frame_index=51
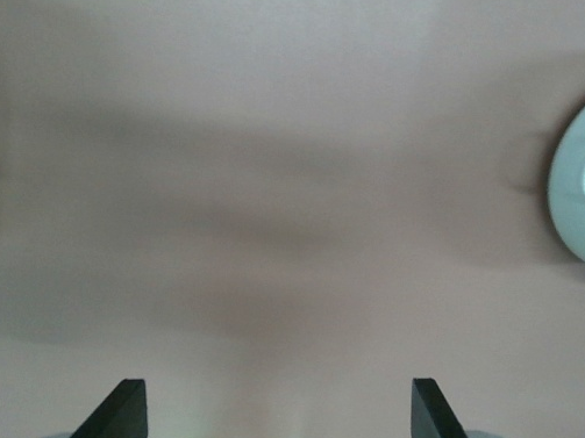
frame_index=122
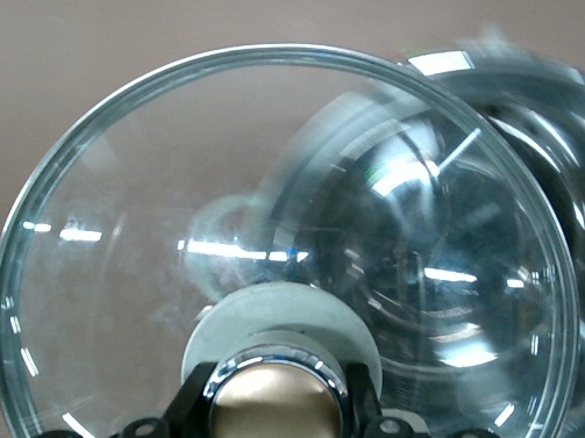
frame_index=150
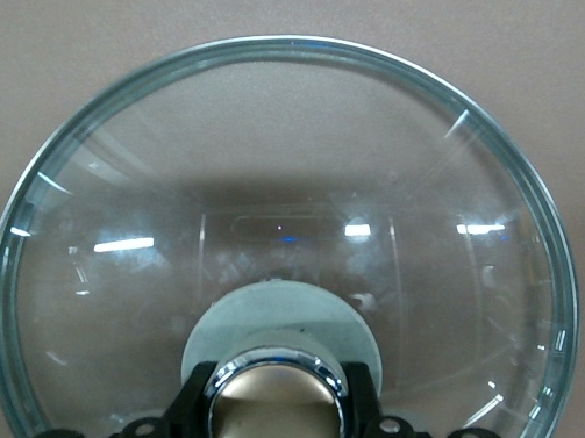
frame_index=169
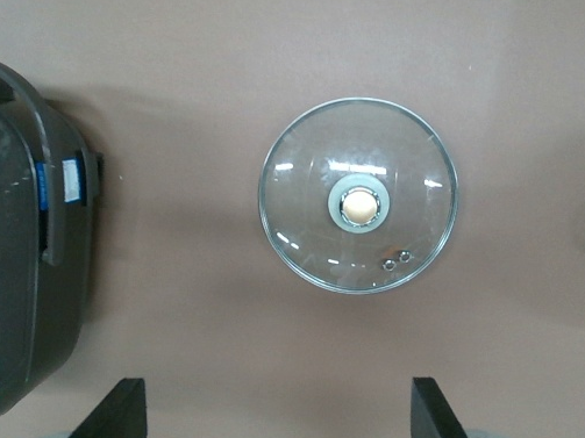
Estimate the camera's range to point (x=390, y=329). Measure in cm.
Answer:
Its depth is about 57.4 centimetres.
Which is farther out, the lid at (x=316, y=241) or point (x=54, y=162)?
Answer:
The lid at (x=316, y=241) is further.
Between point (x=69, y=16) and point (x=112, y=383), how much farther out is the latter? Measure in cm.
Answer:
Point (x=112, y=383) is farther by 8.5 centimetres.
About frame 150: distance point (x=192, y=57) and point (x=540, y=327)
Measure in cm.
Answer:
Just about 18.2 centimetres.
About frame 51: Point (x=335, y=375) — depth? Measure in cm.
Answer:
Roughly 61.1 centimetres.
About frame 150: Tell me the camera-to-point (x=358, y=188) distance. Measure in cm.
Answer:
The camera is 18.6 centimetres from point (x=358, y=188).
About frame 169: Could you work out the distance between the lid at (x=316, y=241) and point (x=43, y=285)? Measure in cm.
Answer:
It comes to 30.2 centimetres.
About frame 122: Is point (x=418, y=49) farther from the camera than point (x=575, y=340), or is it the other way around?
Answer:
Farther: point (x=418, y=49)
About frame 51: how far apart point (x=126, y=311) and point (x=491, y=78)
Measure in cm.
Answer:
50.7 centimetres
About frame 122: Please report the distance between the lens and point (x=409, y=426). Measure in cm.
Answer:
11.5 centimetres or so.
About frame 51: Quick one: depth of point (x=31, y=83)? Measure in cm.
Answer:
The depth is 46.6 centimetres.
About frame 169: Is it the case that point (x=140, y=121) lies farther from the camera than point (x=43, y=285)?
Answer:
Yes
